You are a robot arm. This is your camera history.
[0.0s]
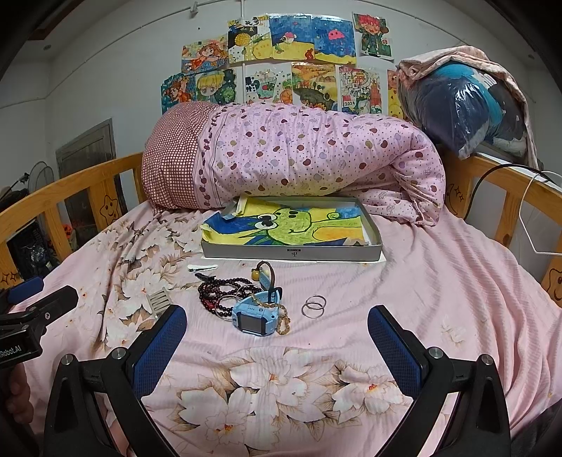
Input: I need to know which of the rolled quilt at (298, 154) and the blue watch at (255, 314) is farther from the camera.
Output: The rolled quilt is the farther one.
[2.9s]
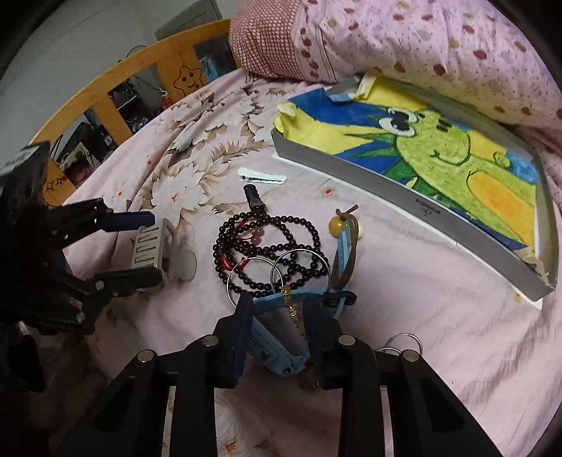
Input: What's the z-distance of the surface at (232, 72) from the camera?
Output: Looks like 42.3 centimeters.
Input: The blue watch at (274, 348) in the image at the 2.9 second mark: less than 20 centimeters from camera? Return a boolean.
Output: True
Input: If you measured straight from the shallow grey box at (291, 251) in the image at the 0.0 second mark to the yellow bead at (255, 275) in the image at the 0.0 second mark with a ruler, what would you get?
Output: They're about 7.6 centimeters apart.
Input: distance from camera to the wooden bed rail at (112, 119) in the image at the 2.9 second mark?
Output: Its depth is about 31.2 centimeters.
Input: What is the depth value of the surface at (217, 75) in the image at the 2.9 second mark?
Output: I'd say 120.2 centimeters.
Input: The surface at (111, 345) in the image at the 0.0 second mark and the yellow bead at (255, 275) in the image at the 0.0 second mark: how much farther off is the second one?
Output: Depth difference is 13.6 centimeters.
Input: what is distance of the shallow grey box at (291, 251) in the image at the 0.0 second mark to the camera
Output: I'd say 37.2 centimeters.
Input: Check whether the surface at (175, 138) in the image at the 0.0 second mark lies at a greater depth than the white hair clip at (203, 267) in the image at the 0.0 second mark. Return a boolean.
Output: True
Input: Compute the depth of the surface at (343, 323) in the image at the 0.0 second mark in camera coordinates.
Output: Roughly 24.8 centimeters.
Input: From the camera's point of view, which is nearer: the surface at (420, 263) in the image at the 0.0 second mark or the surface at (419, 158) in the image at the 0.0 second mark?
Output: The surface at (420, 263) in the image at the 0.0 second mark is closer to the camera.
